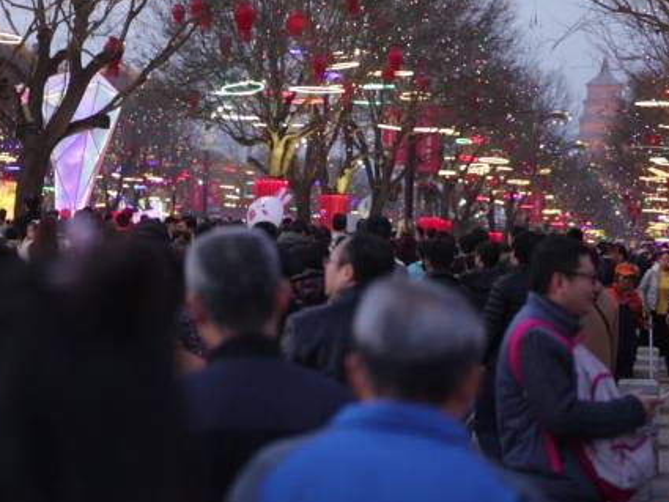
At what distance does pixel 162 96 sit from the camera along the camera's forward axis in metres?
51.0

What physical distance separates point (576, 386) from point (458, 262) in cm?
1163

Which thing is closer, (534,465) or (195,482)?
(195,482)

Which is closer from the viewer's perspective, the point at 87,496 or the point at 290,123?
the point at 87,496

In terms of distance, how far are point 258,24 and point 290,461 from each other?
136ft

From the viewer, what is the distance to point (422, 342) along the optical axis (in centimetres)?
358

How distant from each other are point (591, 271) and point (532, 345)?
465 mm

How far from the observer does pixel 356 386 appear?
3824 millimetres

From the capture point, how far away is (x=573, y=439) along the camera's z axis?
24.0ft

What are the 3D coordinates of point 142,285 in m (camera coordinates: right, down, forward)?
(-0.24, 0.04, 2.62)

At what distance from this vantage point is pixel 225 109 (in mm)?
50042

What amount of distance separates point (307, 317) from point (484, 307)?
4632 mm

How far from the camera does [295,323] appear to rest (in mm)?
7580

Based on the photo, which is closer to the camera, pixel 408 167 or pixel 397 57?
pixel 397 57

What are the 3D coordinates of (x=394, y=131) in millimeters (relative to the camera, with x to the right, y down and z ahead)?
(1646, -3294, 57322)

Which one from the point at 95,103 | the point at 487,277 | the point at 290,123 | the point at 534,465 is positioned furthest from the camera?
the point at 290,123

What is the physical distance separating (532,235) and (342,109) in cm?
3565

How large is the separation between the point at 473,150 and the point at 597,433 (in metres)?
68.3

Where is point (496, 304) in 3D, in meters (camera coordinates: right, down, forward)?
(0.86, 0.28, 11.07)

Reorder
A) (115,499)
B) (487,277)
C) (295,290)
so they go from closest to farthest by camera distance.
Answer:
(115,499), (295,290), (487,277)

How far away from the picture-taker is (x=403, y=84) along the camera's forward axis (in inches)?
2097

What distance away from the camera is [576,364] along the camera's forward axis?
7350mm

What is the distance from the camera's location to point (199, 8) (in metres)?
28.9
